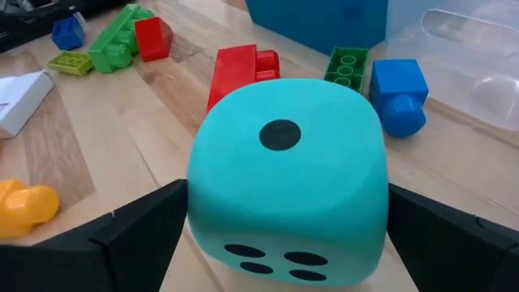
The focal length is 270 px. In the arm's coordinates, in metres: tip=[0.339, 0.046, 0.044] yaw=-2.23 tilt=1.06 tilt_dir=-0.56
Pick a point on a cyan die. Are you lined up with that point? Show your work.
Cyan die: at (285, 182)
Where the gripper would land if lowered vertically: (285, 192)
Error right in the picture ≈ 0.002 m
Error up in the picture ≈ -0.010 m, ignoring height (the point only appears above the landing spot because of the viewpoint)
Picture right, in the arm's axes = (cos(yaw), sin(yaw)) = (cos(-2.23), sin(-2.23)) = (-0.612, -0.790)
Picture up, in the arm's axes = (-sin(yaw), cos(yaw)) = (0.790, -0.612)
Move = error right · picture right + error up · picture up = 0.002 · (-0.612, -0.790) + (-0.010) · (0.790, -0.612) = (-0.009, 0.005) m
Goal = tip + move = (0.339, 0.046) + (-0.009, 0.005) = (0.330, 0.051) m
Distance to move = √((-0.009)² + 0.005²) = 0.010 m
Lined up (within 0.02 m)? 0.010 < 0.02, so yes
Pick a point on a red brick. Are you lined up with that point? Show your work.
Red brick: at (242, 69)
Where the gripper would land if lowered vertically: (285, 192)
Error right in the picture ≈ -0.034 m
Error up in the picture ≈ 0.145 m
Picture right, in the arm's axes = (cos(yaw), sin(yaw)) = (cos(-2.23), sin(-2.23)) = (-0.612, -0.790)
Picture up, in the arm's axes = (-sin(yaw), cos(yaw)) = (0.790, -0.612)
Move = error right · picture right + error up · picture up = -0.034 · (-0.612, -0.790) + 0.145 · (0.790, -0.612) = (0.135, -0.062) m
Goal = tip + move = (0.339, 0.046) + (0.135, -0.062) = (0.474, -0.016) m
Distance to move = √(0.135² + (-0.062)²) = 0.149 m
Lined up (within 0.02 m)? 0.149 ≥ 0.02, so no
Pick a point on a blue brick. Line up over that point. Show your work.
Blue brick: at (398, 96)
Where the gripper would land if lowered vertically: (285, 192)
Error right in the picture ≈ 0.081 m
Error up in the picture ≈ 0.091 m
Picture right, in the arm's axes = (cos(yaw), sin(yaw)) = (cos(-2.23), sin(-2.23)) = (-0.612, -0.790)
Picture up, in the arm's axes = (-sin(yaw), cos(yaw)) = (0.790, -0.612)
Move = error right · picture right + error up · picture up = 0.081 · (-0.612, -0.790) + 0.091 · (0.790, -0.612) = (0.022, -0.120) m
Goal = tip + move = (0.339, 0.046) + (0.022, -0.120) = (0.361, -0.074) m
Distance to move = √(0.022² + (-0.120)²) = 0.122 m
Lined up before moving (within 0.02 m)? 0.122 ≥ 0.02, so no
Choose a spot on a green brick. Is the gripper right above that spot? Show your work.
Green brick: at (347, 66)
Where the gripper would land if lowered vertically: (285, 192)
Error right in the picture ≈ 0.057 m
Error up in the picture ≈ 0.143 m
Picture right, in the arm's axes = (cos(yaw), sin(yaw)) = (cos(-2.23), sin(-2.23)) = (-0.612, -0.790)
Picture up, in the arm's axes = (-sin(yaw), cos(yaw)) = (0.790, -0.612)
Move = error right · picture right + error up · picture up = 0.057 · (-0.612, -0.790) + 0.143 · (0.790, -0.612) = (0.078, -0.133) m
Goal = tip + move = (0.339, 0.046) + (0.078, -0.133) = (0.417, -0.087) m
Distance to move = √(0.078² + (-0.133)²) = 0.154 m
Lined up (within 0.02 m)? 0.154 ≥ 0.02, so no
